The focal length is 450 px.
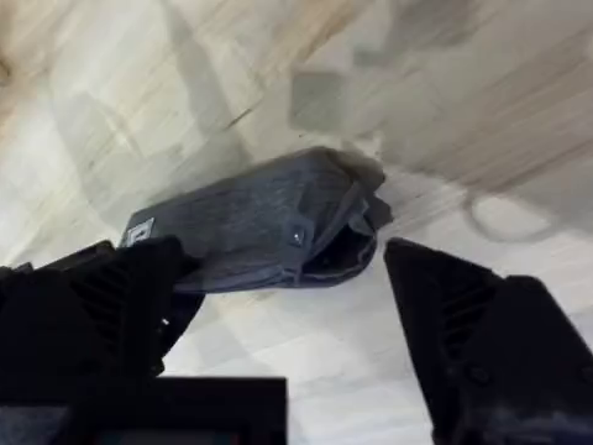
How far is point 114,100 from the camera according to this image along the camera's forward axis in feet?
1.201

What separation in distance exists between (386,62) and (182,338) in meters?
0.360

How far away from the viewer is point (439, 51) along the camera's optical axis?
0.255 metres

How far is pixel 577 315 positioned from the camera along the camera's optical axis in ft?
0.986

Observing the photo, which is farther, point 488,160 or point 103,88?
point 103,88

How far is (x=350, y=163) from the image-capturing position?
0.310 metres

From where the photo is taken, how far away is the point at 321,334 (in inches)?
15.82

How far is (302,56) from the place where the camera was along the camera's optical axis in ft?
0.942

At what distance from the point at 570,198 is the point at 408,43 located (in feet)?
0.423

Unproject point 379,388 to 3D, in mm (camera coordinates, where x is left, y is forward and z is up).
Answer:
(-74, 407, -148)

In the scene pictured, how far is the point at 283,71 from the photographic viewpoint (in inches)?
11.68

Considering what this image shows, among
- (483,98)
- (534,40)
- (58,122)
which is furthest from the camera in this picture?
(58,122)

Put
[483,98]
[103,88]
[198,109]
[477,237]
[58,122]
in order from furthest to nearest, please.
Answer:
[58,122] > [103,88] > [198,109] > [477,237] > [483,98]

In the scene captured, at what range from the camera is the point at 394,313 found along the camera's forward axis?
14.11 inches

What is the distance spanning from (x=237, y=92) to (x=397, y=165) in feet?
0.400

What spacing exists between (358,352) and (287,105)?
0.220 meters

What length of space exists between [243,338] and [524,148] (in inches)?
11.95

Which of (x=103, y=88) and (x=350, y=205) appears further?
(x=103, y=88)

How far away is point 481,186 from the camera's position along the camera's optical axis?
0.283 m

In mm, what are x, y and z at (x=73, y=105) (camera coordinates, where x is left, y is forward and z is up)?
(195, 387, 102)

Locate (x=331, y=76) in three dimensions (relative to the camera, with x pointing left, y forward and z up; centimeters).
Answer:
(-2.2, 28.6, 9.3)

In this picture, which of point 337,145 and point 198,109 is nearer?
point 337,145

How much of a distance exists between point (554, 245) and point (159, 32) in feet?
0.980
